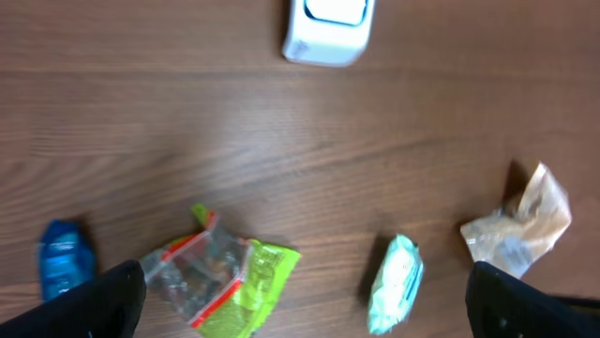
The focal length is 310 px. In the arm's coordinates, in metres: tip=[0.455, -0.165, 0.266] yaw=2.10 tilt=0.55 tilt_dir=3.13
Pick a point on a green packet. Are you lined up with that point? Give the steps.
Green packet: pixel (217, 273)
Spot straight below the gripper: (229, 198)
Gap right in the image ~ -0.015 m
Gap up in the image ~ -0.073 m
Image right, in the arm's axes = (cos(yaw), sin(yaw)) = (cos(2.10), sin(2.10)) = (-0.505, 0.863)
Image up, in the arm's axes = (-sin(yaw), cos(yaw)) = (-0.863, -0.505)
Move = gap right * image right + gap up * image up = -0.015 * (-0.505, 0.863) + (-0.073) * (-0.863, -0.505) = (0.071, 0.024) m
Goal = tip + move = (0.455, -0.165) + (0.071, 0.024) = (0.526, -0.141) m
Length of the move = sqrt(0.071**2 + 0.024**2) = 0.075 m
Lined up (within 0.02 m)? 0.075 >= 0.02, so no
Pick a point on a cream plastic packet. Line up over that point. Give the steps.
Cream plastic packet: pixel (511, 236)
Spot straight below the gripper: (229, 198)
Gap right in the image ~ 0.373 m
Gap up in the image ~ -0.054 m
Image right, in the arm's axes = (cos(yaw), sin(yaw)) = (cos(2.10), sin(2.10)) = (-0.505, 0.863)
Image up, in the arm's axes = (-sin(yaw), cos(yaw)) = (-0.863, -0.505)
Move = gap right * image right + gap up * image up = 0.373 * (-0.505, 0.863) + (-0.054) * (-0.863, -0.505) = (-0.142, 0.349) m
Goal = tip + move = (0.455, -0.165) + (-0.142, 0.349) = (0.313, 0.184) m
Length of the move = sqrt((-0.142)**2 + 0.349**2) = 0.377 m
Lined up to begin with (within 0.02 m)? 0.377 >= 0.02, so no
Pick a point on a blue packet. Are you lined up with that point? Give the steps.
Blue packet: pixel (66, 253)
Spot straight below the gripper: (229, 198)
Gap right in the image ~ -0.150 m
Gap up in the image ~ -0.044 m
Image right, in the arm's axes = (cos(yaw), sin(yaw)) = (cos(2.10), sin(2.10)) = (-0.505, 0.863)
Image up, in the arm's axes = (-sin(yaw), cos(yaw)) = (-0.863, -0.505)
Move = gap right * image right + gap up * image up = -0.150 * (-0.505, 0.863) + (-0.044) * (-0.863, -0.505) = (0.114, -0.107) m
Goal = tip + move = (0.455, -0.165) + (0.114, -0.107) = (0.569, -0.272) m
Length of the move = sqrt(0.114**2 + (-0.107)**2) = 0.156 m
Lined up (within 0.02 m)? 0.156 >= 0.02, so no
